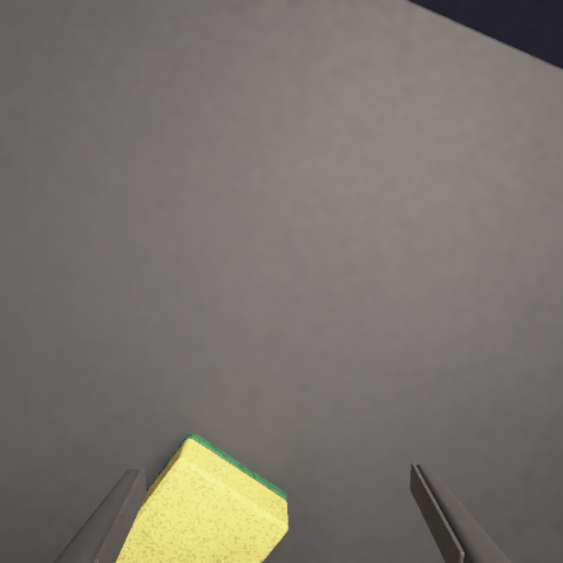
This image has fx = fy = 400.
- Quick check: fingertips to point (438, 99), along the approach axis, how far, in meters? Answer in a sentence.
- For the fingertips to be even with point (438, 99), the arm must advance 0.094 meters.
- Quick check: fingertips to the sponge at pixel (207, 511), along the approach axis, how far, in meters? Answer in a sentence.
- For the fingertips to be even with the sponge at pixel (207, 511), the arm must advance 0.061 meters.
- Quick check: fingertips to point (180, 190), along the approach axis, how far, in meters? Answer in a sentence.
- For the fingertips to be even with point (180, 190), the arm must advance 0.094 meters.
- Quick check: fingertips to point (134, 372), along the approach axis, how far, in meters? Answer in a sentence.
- For the fingertips to be even with point (134, 372), the arm must advance 0.091 meters.
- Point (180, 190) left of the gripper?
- yes
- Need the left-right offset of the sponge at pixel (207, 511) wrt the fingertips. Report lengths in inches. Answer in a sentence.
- Laterally, the sponge at pixel (207, 511) lies away from the gripper tips by 1.5 inches left.
